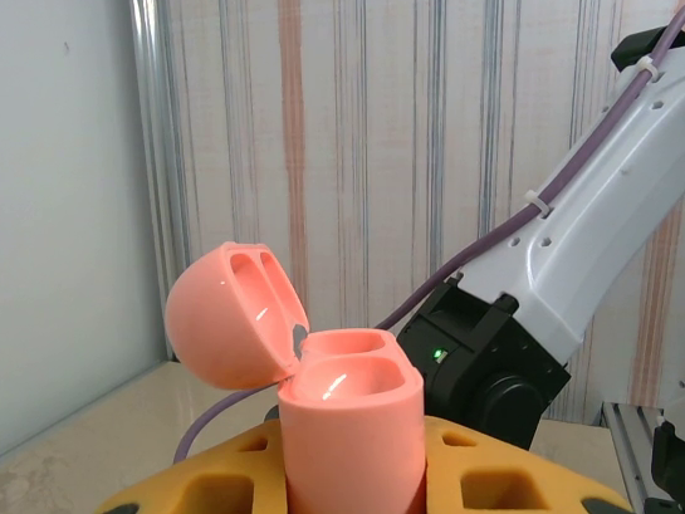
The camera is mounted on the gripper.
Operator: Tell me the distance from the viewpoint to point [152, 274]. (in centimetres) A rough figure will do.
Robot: 95 centimetres
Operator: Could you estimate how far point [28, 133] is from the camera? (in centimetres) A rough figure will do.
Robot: 70 centimetres
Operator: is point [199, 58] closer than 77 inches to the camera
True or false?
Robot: true
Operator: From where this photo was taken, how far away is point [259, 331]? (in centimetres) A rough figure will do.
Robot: 7 centimetres
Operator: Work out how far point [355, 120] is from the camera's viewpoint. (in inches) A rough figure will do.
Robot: 29 inches
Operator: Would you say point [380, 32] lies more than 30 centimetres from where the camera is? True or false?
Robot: true
